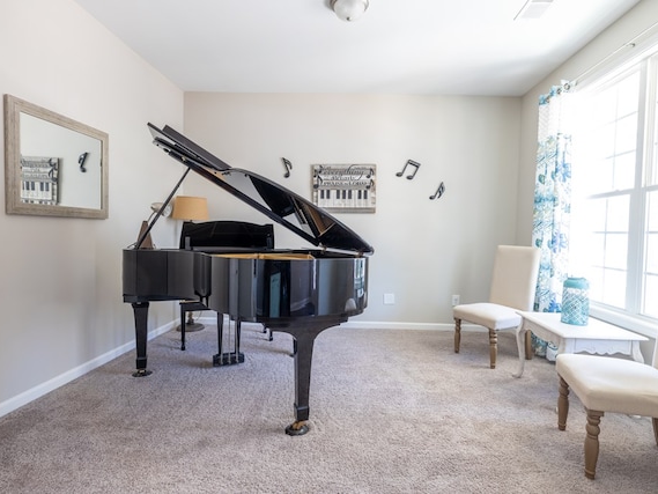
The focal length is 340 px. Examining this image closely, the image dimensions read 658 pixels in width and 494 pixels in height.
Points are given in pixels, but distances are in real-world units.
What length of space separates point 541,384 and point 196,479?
7.59ft

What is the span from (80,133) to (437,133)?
127 inches

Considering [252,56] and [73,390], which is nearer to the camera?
[73,390]

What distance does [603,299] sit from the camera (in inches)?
99.7

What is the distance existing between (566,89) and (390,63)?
147cm

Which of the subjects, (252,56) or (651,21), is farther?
(252,56)

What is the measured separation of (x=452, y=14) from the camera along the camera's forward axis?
2.31 m

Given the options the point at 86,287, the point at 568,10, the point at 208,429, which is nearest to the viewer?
the point at 208,429

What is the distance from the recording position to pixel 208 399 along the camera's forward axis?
2.20 m

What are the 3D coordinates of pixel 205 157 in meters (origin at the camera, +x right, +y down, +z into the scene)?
(-0.68, -0.50, 1.94)

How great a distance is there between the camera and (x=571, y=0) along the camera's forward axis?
2114 mm

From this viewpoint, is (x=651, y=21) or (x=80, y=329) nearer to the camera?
(x=651, y=21)

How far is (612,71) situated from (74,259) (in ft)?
13.4

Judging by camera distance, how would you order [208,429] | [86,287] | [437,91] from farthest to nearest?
1. [437,91]
2. [86,287]
3. [208,429]

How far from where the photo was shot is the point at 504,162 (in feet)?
12.1

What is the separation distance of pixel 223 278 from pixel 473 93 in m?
3.32

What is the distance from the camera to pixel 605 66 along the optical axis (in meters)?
2.38

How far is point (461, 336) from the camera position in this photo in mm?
3574

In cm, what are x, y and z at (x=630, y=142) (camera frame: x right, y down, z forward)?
(213, -73, 230)

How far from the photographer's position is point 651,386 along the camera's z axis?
1403 mm

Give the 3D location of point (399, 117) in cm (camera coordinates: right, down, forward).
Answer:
(79, -144, 375)

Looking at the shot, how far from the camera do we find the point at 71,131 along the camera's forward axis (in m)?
2.46

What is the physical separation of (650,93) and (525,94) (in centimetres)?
159
